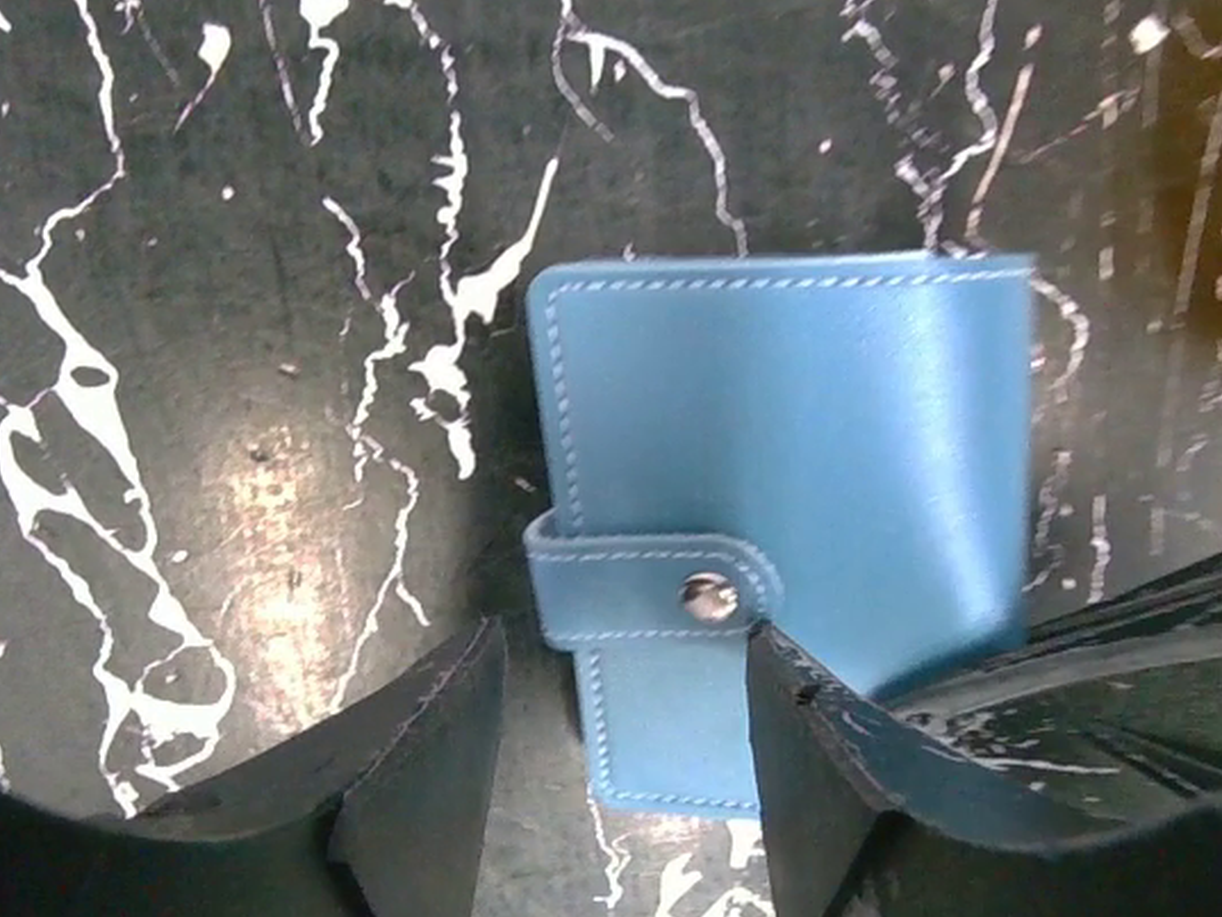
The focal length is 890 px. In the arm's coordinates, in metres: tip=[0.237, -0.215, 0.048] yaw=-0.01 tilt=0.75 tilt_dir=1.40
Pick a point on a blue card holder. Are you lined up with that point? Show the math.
Blue card holder: at (790, 440)
Spot straight below the gripper: (621, 643)
Gap right in the image: about 0.023 m
Gap up in the image: about 0.034 m
Image right, in the arm's axes = (cos(yaw), sin(yaw)) = (cos(-0.01), sin(-0.01)) = (1.000, -0.010)
Image up, in the arm's axes = (-sin(yaw), cos(yaw)) = (0.010, 1.000)
Move = gap right * image right + gap up * image up = 0.023 * (1.000, -0.010) + 0.034 * (0.010, 1.000) = (0.023, 0.034) m
New position = tip + move = (0.237, -0.215) + (0.023, 0.034) = (0.260, -0.181) m
Length of the move = sqrt(0.023^2 + 0.034^2) = 0.041 m
Lined up (within 0.02 m)? 0.041 >= 0.02, so no
